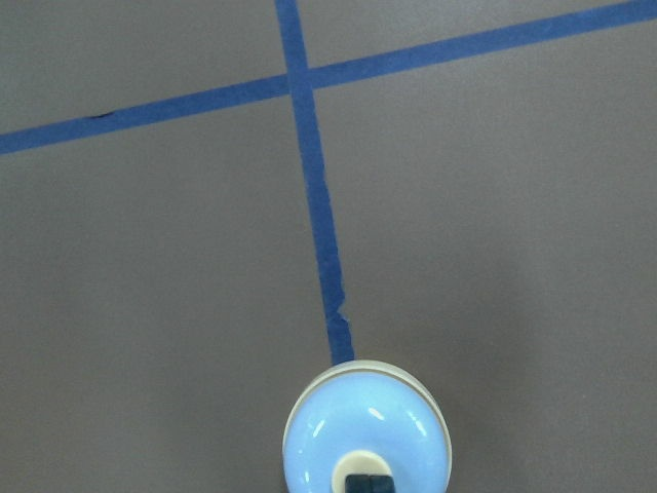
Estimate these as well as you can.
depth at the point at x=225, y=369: 210 millimetres
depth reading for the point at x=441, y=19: 209 millimetres
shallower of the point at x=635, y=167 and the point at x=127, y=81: the point at x=635, y=167
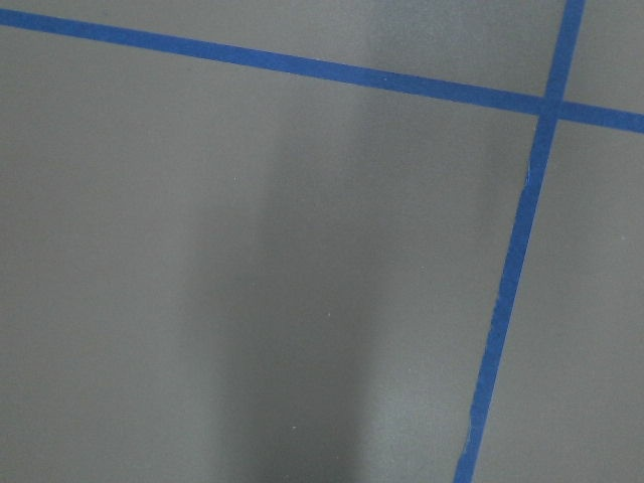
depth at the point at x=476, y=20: 261 millimetres
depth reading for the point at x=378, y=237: 276 millimetres
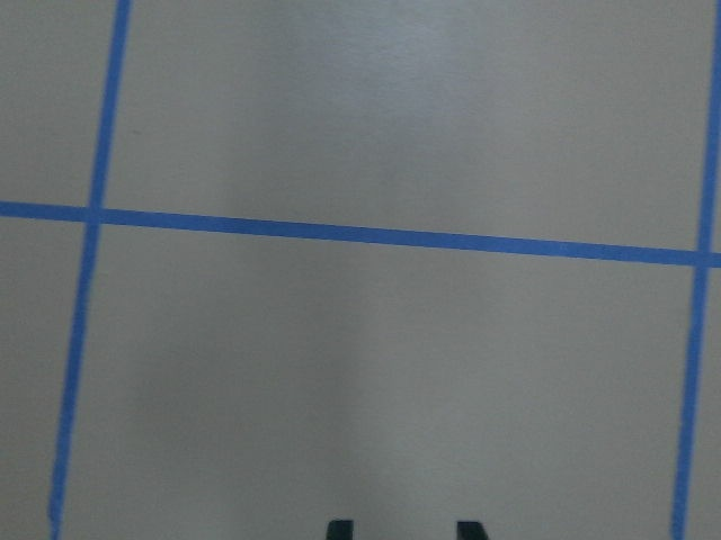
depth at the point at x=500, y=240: 341 millimetres
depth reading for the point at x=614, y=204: 343 millimetres
